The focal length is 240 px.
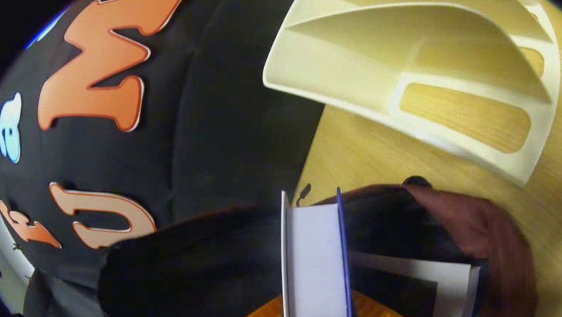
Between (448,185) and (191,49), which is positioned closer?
(448,185)

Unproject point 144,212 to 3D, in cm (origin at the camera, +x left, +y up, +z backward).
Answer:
(33.0, -12.6, -46.7)

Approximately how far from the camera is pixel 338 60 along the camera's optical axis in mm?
259

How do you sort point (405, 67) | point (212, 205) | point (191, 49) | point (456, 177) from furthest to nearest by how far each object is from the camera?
1. point (212, 205)
2. point (191, 49)
3. point (405, 67)
4. point (456, 177)

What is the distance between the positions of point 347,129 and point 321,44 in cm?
20.6

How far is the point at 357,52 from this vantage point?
258 mm

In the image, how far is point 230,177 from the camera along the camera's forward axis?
1.688 ft

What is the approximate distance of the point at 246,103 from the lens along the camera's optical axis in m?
0.445

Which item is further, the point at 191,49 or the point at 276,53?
the point at 191,49

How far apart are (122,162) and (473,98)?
56.8 cm

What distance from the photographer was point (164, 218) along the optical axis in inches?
19.30

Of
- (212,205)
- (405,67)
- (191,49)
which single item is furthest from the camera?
(212,205)

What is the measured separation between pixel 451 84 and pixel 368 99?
112 millimetres

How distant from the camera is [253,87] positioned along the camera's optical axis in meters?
0.432

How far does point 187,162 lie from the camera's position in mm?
458

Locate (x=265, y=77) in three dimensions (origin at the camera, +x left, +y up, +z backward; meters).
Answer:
(0.020, 0.104, -0.246)

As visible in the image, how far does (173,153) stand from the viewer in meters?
0.437

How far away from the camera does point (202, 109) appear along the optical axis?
41.7 centimetres

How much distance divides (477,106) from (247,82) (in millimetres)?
378

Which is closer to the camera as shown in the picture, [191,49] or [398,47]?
[398,47]

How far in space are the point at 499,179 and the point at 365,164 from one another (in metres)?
0.214

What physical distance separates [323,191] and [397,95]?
264 mm

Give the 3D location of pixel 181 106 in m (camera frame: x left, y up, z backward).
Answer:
(0.186, 0.117, -0.398)
